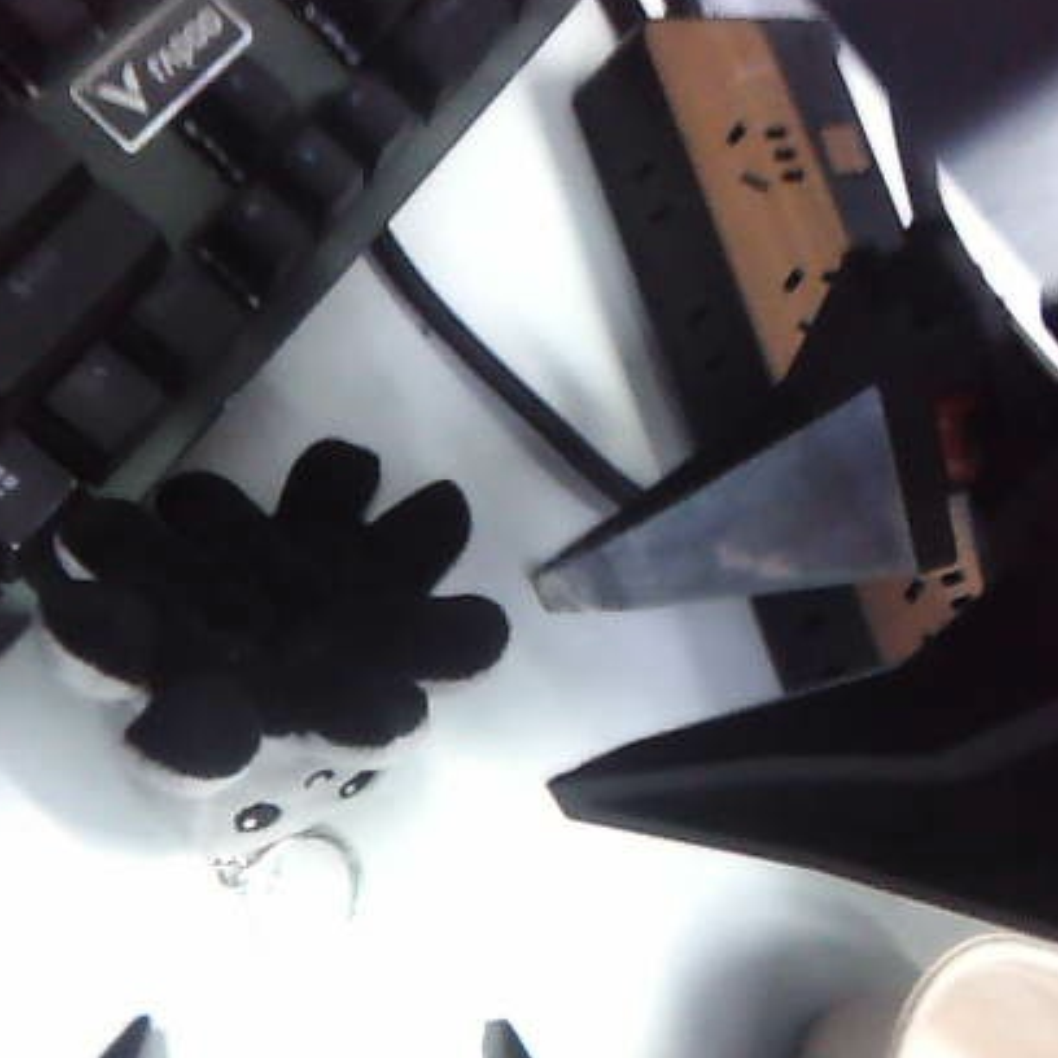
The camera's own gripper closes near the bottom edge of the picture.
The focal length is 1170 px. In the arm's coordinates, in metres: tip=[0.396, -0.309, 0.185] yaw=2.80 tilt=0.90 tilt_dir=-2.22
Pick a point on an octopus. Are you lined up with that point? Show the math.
Octopus: at (263, 621)
Where the gripper would land if it went straight down: (100, 997)
Gap right in the picture ≈ 0.016 m
Gap up in the picture ≈ 0.063 m
Picture right, in the arm's axes = (cos(yaw), sin(yaw)) = (cos(2.80), sin(2.80)) = (-0.942, 0.335)
Picture up, in the arm's axes = (-sin(yaw), cos(yaw)) = (-0.335, -0.942)
Move = gap right × picture right + gap up × picture up = 0.016 × (-0.942, 0.335) + 0.063 × (-0.335, -0.942) = (-0.036, -0.054) m
Goal = tip + move = (0.396, -0.309) + (-0.036, -0.054) = (0.360, -0.363) m
Distance to move = √((-0.036)² + (-0.054)²) = 0.065 m
Lined up (within 0.02 m)? 0.065 ≥ 0.02, so no
